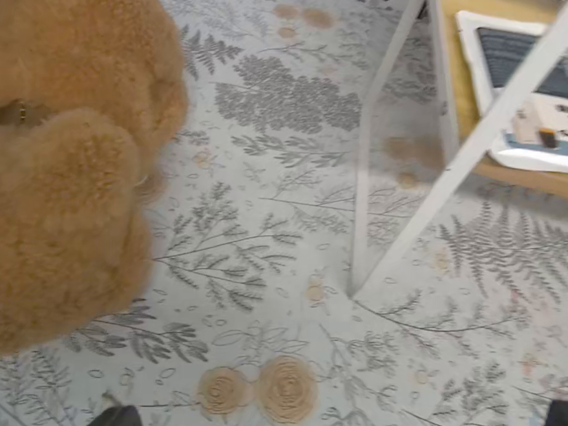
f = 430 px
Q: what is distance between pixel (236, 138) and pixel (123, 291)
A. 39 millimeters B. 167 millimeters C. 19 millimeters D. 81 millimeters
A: B
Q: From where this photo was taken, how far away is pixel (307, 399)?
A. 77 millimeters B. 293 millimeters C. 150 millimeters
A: B
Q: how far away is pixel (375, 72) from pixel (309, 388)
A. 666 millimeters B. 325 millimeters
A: B
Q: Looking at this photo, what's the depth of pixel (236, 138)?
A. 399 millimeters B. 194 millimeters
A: A
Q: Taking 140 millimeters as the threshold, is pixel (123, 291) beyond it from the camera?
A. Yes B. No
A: A
